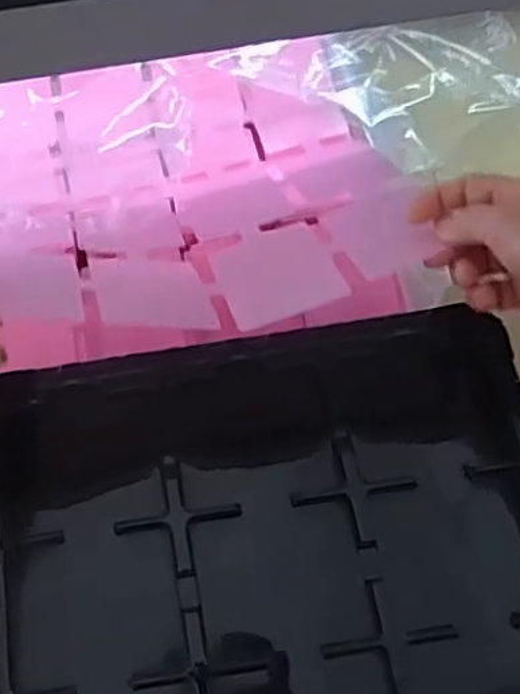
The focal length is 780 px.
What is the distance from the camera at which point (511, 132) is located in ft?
2.089

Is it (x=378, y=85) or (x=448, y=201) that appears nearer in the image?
(x=448, y=201)

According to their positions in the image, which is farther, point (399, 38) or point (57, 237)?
point (399, 38)

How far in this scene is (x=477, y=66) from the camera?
635 mm

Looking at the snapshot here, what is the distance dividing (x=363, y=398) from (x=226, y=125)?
283 millimetres

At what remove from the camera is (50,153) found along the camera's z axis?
0.636 meters

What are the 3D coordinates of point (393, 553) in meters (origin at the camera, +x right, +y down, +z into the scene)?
(0.073, 0.116, 0.464)

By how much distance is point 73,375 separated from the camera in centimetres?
48.3

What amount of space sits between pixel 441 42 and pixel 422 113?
5.9 cm

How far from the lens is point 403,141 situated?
64.5cm

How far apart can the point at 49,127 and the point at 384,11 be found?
85.7 centimetres

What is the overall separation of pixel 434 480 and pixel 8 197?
0.388 m

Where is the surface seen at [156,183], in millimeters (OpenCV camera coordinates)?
(-85, -134, 622)

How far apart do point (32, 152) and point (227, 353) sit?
276mm

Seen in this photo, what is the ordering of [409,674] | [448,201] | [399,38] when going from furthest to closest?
[399,38], [448,201], [409,674]

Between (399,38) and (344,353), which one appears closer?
(344,353)

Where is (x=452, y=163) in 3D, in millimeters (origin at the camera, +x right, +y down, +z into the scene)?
(151, -149, 641)

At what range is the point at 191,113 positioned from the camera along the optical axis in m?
0.652

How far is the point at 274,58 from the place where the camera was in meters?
0.651

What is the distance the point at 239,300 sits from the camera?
503mm

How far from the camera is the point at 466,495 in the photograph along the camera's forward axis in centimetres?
49.0

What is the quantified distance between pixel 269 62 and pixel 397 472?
37.0cm

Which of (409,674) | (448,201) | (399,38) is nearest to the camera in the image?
(409,674)
